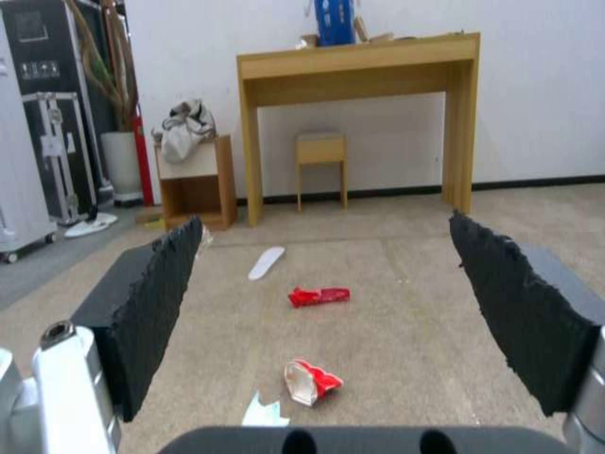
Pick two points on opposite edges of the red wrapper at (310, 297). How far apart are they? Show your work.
Real size ≈ 22.9 cm
Edge pixels: (288, 297), (350, 297)
Apparent size = 350 − 288 = 62 px
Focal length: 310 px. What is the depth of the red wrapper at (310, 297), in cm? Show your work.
Depth = focal length × real size / apparent size = 310 × 22.9 / 62 = 114.5 cm
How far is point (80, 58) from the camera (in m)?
2.593
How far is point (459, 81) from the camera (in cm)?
183.9
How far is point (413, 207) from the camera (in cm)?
203.7
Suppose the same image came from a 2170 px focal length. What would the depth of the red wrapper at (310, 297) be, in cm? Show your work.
Depth = focal length × real size / apparent size = 2170 × 22.9 / 62 = 801.5 cm
